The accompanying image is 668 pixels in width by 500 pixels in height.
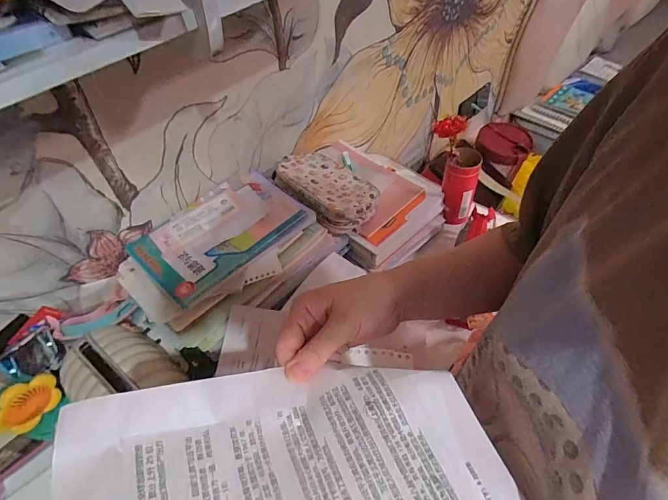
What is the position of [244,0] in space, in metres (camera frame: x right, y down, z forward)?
(-0.102, -0.284, 0.439)

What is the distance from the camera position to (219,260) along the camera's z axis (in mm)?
625

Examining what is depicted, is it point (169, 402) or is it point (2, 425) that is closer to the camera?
point (169, 402)

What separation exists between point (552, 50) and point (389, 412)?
1586 millimetres

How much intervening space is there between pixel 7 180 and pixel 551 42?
1.618 meters

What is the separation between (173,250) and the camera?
64.4cm

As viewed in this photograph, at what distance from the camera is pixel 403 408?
0.286 metres

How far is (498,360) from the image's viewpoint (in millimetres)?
288

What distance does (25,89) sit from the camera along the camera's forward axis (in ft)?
1.123

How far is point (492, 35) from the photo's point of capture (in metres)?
1.188

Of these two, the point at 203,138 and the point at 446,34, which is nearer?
the point at 203,138

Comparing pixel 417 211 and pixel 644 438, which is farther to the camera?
pixel 417 211

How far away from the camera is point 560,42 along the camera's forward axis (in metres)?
1.406

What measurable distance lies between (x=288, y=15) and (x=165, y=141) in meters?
0.298

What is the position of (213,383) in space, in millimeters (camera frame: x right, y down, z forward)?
(-84, 92, 268)

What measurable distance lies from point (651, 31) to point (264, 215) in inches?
88.22

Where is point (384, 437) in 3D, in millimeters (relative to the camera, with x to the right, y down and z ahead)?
(34, 130, 271)

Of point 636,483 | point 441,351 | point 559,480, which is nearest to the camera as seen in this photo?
point 636,483

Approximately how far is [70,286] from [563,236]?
0.705m

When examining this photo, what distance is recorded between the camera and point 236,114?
0.697 metres

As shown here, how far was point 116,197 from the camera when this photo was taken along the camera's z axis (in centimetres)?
61.9

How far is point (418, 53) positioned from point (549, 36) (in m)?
0.717

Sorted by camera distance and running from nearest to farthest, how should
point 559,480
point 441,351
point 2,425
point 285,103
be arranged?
point 559,480, point 2,425, point 441,351, point 285,103
